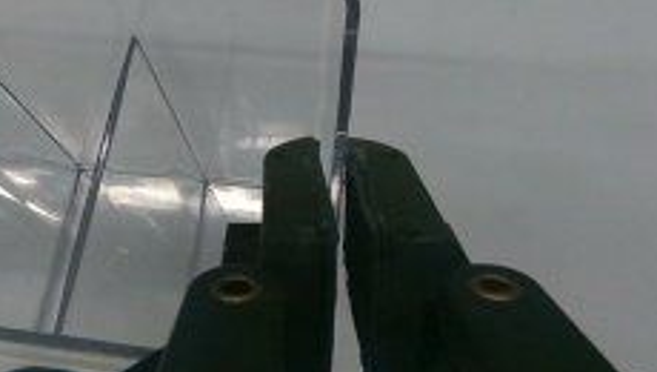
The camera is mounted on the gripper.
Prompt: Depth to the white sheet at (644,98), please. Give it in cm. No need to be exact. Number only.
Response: 20

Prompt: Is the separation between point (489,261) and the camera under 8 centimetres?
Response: No.

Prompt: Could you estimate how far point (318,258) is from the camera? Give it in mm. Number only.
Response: 79

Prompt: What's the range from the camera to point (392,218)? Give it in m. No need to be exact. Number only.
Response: 0.08

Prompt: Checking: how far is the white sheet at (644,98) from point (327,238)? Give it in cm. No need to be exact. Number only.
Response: 16

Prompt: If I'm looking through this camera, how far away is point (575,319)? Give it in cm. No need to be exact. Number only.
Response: 18

